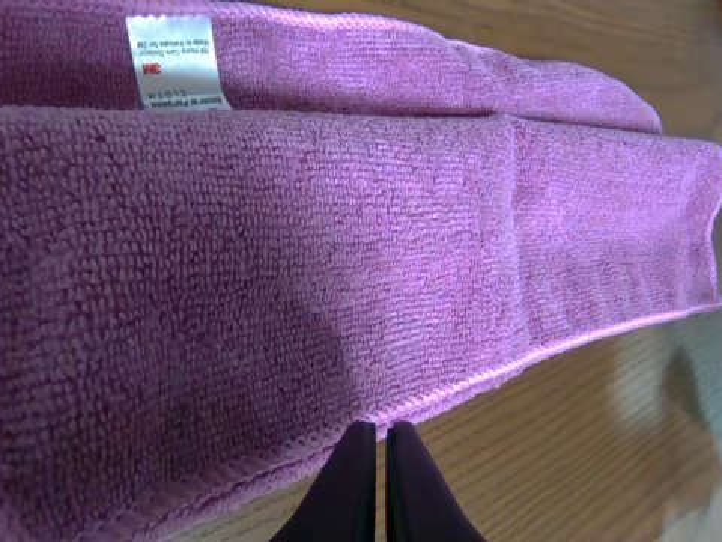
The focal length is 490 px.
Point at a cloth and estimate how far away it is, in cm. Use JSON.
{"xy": [244, 277], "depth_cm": 9.4}
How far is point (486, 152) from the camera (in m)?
0.143
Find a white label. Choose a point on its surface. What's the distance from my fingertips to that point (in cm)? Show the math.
Where the fingertips would meet: at (372, 445), depth ≈ 9.5 cm
White label: at (170, 39), depth ≈ 11.4 cm
Ahead = object depth − fingertip depth = 11.4 − 9.5 = 1.9 cm
Right of the fingertips ≈ -4.8 cm
Down from the fingertips ≈ -8.8 cm
Distance = √(ahead² + right² + down²) = √(1.9² + (-4.8)² + (-8.8)²) = 10.2 cm
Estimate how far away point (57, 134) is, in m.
0.075
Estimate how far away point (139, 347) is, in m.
0.081
